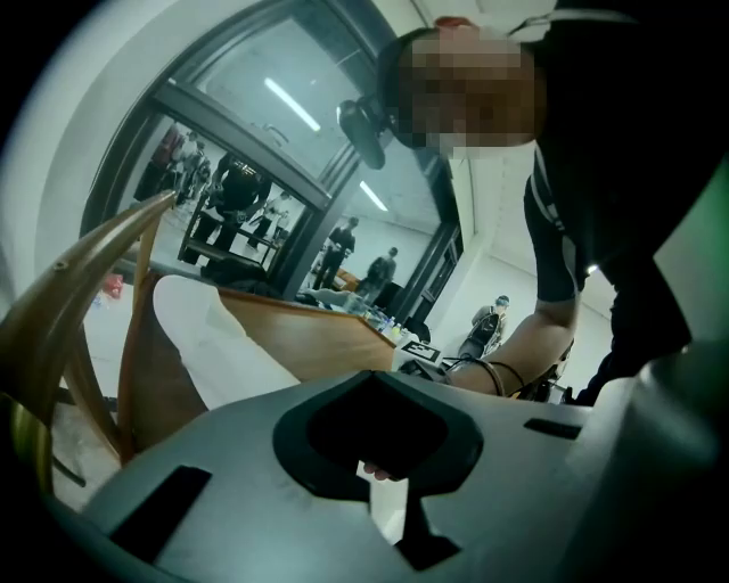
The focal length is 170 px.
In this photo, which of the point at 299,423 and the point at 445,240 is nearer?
the point at 299,423

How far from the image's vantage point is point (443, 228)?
2.191 meters

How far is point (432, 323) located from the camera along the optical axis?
2.797m

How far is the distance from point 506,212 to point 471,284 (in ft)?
5.316

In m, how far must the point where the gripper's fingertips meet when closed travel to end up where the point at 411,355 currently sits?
0.128

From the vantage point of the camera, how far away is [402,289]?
2.260m

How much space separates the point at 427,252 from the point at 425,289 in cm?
51.1

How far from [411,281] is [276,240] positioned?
1.742 metres

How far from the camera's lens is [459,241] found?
2.491m

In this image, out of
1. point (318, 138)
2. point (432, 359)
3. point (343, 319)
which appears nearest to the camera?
point (432, 359)

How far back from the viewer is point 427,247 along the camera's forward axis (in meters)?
2.270

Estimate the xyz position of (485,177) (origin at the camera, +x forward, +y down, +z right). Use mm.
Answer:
(1603, -1367, 1423)

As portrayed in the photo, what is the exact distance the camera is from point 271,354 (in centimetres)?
24.1

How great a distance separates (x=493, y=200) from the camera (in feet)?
6.609

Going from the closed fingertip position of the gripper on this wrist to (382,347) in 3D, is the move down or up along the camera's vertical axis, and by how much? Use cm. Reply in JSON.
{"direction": "down", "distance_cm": 13.5}

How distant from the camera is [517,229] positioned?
233.3 centimetres

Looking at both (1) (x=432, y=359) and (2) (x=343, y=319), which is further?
(2) (x=343, y=319)

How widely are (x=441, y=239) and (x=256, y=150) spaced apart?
224.0 centimetres

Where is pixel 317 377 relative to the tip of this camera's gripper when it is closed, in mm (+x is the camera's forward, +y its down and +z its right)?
(152, 91, -91)

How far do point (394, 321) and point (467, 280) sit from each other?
1.809 meters

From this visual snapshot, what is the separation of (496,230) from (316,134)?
3.478 m

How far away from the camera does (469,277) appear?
3.003 metres

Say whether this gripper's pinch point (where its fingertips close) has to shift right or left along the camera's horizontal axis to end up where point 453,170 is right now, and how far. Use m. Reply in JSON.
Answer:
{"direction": "right", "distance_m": 0.817}

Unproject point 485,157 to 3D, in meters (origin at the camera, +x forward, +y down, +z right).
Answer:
(1.358, -1.436, 1.277)

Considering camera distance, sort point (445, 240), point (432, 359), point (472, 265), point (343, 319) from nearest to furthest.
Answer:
point (432, 359)
point (343, 319)
point (445, 240)
point (472, 265)

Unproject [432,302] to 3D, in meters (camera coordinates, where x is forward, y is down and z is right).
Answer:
(2.870, 0.204, 1.126)

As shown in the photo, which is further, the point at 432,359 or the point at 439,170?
the point at 439,170
